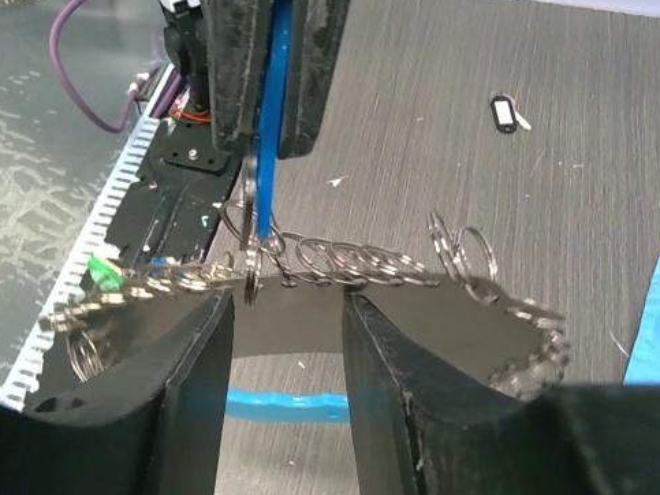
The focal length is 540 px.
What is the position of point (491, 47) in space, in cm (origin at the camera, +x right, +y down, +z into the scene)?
(18.9, -23.5, 63.8)

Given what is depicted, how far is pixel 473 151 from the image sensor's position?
22.38 inches

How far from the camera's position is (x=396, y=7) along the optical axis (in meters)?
0.672

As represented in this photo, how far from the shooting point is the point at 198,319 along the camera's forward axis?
4.68 inches

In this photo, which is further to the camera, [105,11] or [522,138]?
[105,11]

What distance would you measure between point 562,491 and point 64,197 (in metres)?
0.581

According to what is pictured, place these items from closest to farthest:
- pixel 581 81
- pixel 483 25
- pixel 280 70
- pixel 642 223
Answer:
pixel 280 70 → pixel 642 223 → pixel 581 81 → pixel 483 25

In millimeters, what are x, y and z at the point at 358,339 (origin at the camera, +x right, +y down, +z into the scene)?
(6, 20, 117)

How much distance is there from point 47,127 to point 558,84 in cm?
57.5

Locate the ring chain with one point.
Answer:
(343, 263)

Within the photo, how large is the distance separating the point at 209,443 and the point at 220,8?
0.267 ft

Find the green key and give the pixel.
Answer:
(107, 271)

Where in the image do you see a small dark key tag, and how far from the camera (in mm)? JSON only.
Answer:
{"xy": [503, 112], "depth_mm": 589}

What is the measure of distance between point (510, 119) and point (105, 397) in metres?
0.580

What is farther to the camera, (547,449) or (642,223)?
(642,223)

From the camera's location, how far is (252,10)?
0.263 ft

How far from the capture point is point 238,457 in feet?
1.402

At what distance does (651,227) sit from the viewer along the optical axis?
527 millimetres

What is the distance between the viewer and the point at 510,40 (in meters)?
0.644

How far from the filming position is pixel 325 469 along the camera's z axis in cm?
42.5
